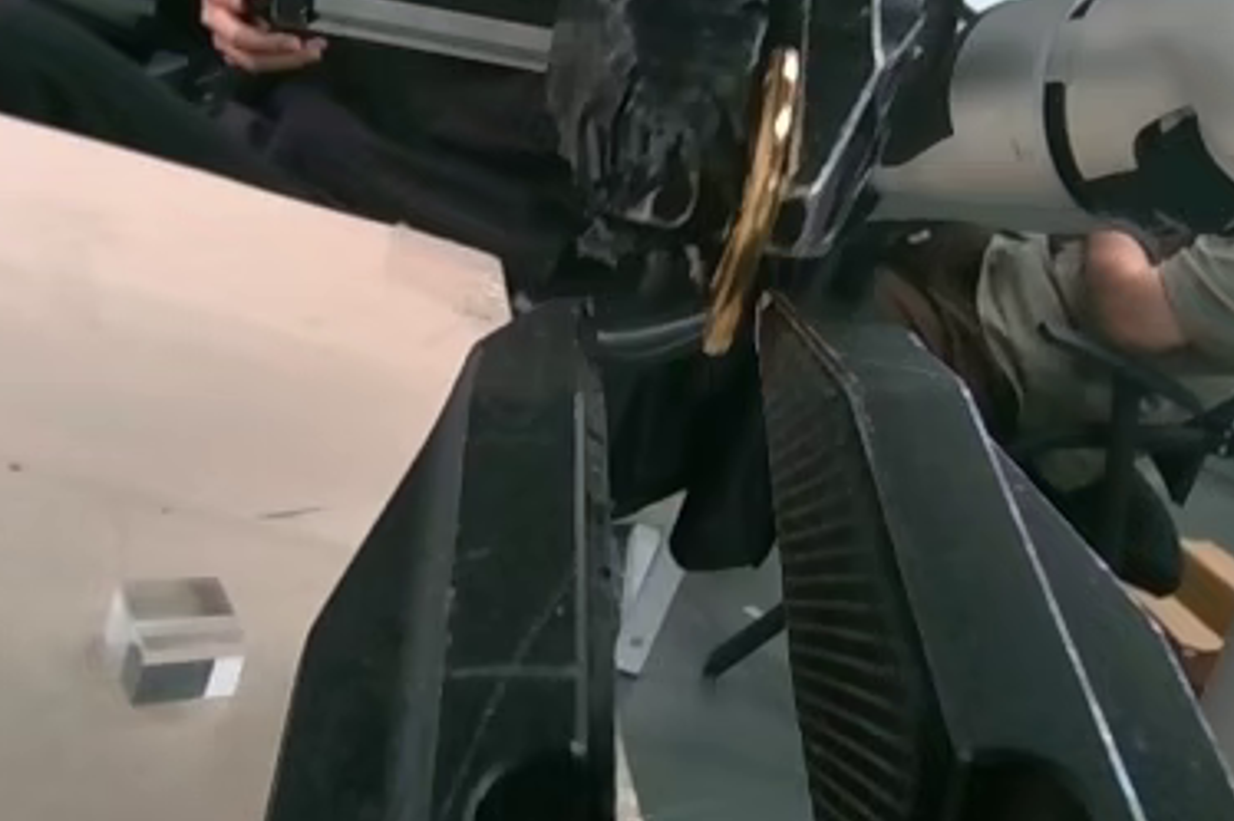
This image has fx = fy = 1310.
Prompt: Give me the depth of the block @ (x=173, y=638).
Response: About 34 centimeters.

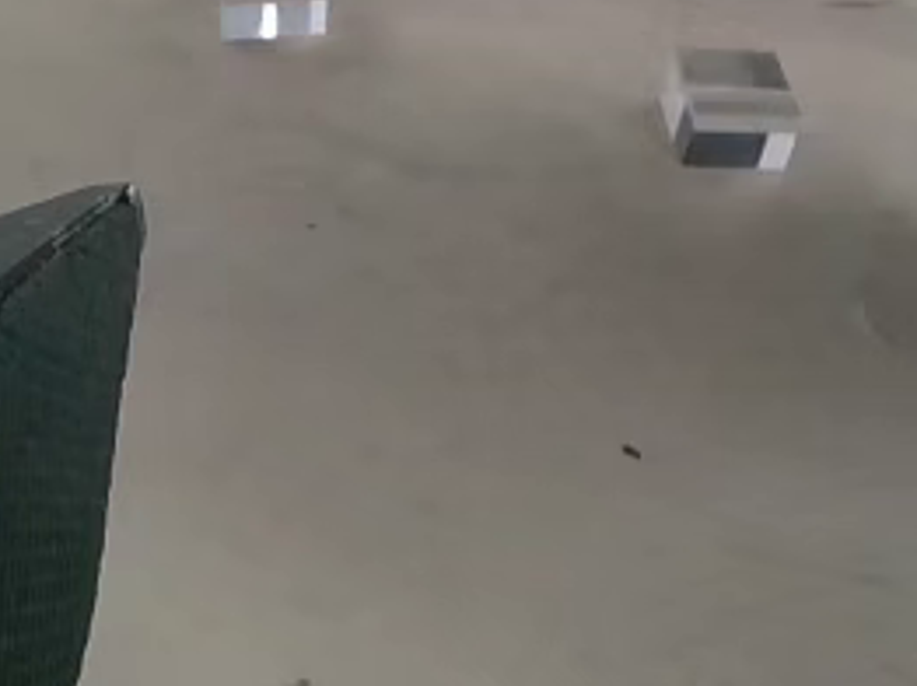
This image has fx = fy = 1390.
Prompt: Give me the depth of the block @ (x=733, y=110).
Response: About 35 centimeters.

